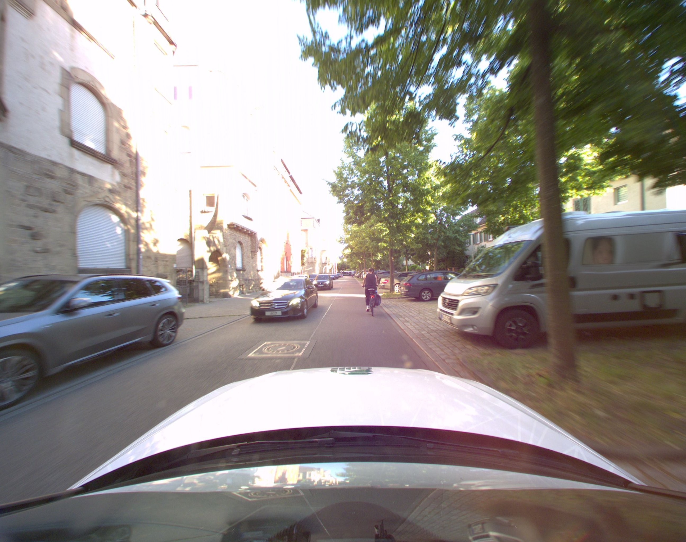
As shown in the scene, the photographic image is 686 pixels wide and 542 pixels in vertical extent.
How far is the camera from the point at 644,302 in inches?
182

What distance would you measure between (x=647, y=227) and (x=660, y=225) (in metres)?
0.30

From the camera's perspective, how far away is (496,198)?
464 centimetres

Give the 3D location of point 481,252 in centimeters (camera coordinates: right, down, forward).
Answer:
(335, -43, 645)

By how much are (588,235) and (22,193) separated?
41.9 ft

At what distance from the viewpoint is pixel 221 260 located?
16710 millimetres

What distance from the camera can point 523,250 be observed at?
659 centimetres

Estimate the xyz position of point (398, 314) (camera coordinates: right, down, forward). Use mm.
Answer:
(1802, 1575, 9019)

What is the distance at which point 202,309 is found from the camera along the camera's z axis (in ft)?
38.3

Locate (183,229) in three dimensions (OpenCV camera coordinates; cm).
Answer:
(-1089, -260, 1699)

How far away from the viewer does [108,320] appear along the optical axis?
4.40 m

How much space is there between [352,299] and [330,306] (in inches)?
130

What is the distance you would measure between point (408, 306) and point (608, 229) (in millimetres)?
7074

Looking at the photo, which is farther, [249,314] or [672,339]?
[249,314]

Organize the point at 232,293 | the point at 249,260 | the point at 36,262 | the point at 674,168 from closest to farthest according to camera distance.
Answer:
the point at 674,168 → the point at 36,262 → the point at 232,293 → the point at 249,260

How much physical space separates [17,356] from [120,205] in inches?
310

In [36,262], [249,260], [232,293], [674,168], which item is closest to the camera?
[674,168]

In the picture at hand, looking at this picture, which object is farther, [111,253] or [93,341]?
[111,253]

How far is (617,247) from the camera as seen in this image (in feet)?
15.8

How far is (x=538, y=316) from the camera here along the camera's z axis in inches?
182

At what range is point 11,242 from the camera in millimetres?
6179

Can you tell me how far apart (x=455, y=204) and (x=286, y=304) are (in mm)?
6149

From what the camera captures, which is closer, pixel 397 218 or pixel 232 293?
pixel 397 218
